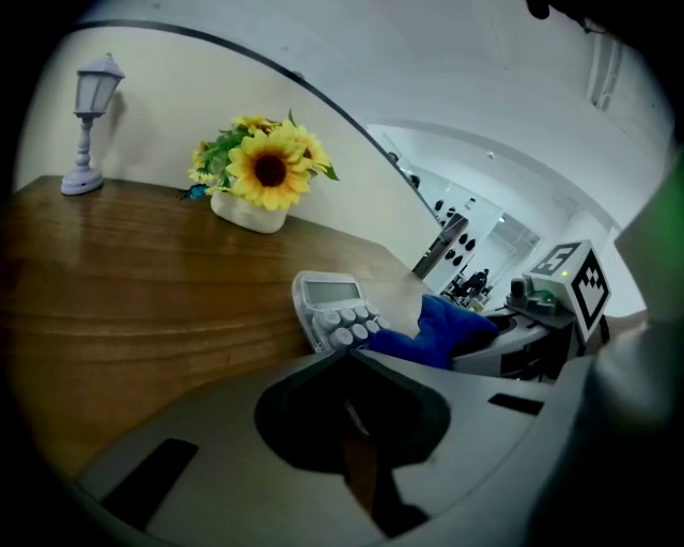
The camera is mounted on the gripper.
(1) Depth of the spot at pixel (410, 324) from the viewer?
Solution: 266 mm
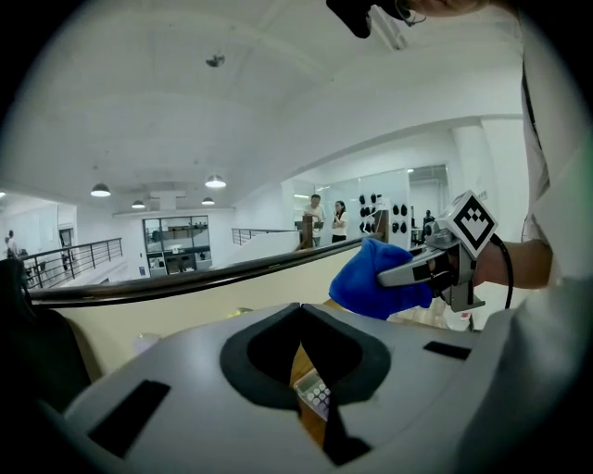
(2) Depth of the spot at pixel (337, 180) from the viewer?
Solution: 4035 mm
